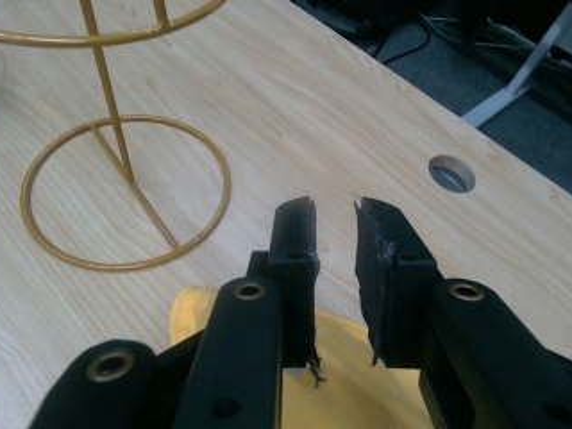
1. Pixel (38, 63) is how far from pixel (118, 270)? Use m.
0.255 m.
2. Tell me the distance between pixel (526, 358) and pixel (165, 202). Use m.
0.298 m.
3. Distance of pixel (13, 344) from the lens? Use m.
0.246 m.
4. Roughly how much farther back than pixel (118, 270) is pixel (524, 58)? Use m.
1.414 m.
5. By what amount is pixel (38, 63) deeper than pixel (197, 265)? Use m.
0.099 m.
